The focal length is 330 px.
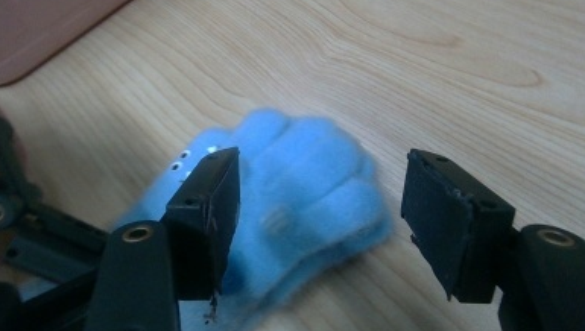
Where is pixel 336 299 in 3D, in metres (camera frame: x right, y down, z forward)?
(0.016, 0.050, 0.124)

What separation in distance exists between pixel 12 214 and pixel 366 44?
0.546ft

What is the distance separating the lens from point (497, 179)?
0.436ft

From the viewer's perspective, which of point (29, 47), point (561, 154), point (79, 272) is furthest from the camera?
point (29, 47)

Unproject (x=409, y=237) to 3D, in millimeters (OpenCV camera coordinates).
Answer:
(45, 28, 129)

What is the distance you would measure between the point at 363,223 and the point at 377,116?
61mm

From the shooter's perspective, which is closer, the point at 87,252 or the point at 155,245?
the point at 155,245

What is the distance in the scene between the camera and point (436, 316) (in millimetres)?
116

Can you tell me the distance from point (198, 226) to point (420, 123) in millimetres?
117

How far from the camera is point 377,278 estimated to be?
0.125m

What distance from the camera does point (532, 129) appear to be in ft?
0.458

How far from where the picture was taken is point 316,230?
11.6 cm

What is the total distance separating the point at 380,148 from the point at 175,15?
16.9cm

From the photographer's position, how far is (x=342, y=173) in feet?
0.375

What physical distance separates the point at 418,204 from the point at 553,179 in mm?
78

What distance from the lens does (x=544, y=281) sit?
2.12 inches

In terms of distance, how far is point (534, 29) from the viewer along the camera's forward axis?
0.163m

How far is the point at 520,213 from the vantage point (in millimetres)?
126

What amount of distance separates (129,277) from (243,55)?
160 mm

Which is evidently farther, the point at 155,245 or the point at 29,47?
the point at 29,47

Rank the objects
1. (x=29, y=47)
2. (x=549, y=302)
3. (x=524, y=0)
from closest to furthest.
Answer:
(x=549, y=302) → (x=524, y=0) → (x=29, y=47)

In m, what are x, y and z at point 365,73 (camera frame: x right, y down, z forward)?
(0.038, -0.048, 0.170)

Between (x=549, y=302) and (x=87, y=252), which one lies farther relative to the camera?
(x=87, y=252)
